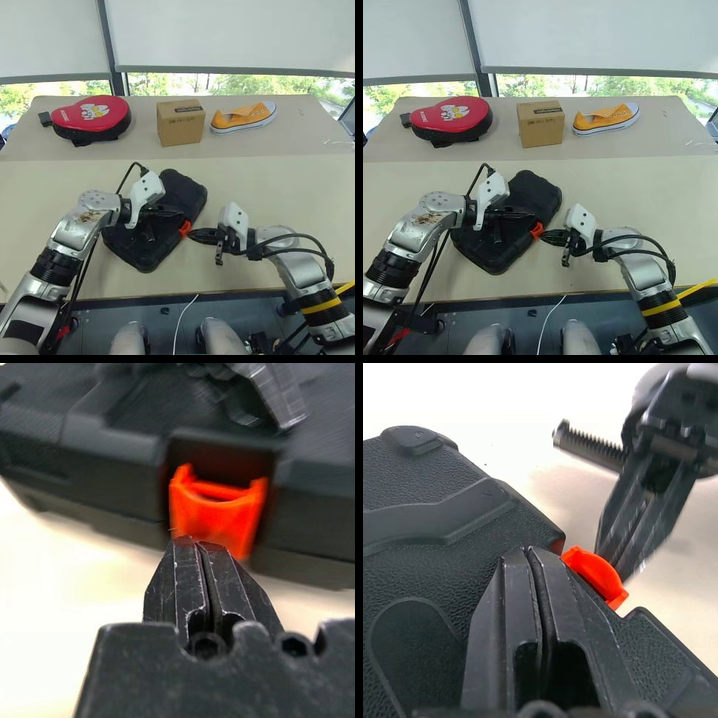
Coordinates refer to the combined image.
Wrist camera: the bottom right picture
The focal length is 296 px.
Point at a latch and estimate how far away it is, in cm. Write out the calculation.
Location: (596, 577)
Edge pixels: (570, 547), (624, 599)
Size in pixels = √((624 − 570)² + (599 − 547)²) = 75 px
Actual size ≈ 2.6 cm
Depth = focal length × actual size ÷ size in pixels = 296 × 2.6 ÷ 75 = 10.3 cm
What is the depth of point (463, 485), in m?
0.134
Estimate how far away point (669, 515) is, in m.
0.125
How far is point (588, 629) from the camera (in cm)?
6.1
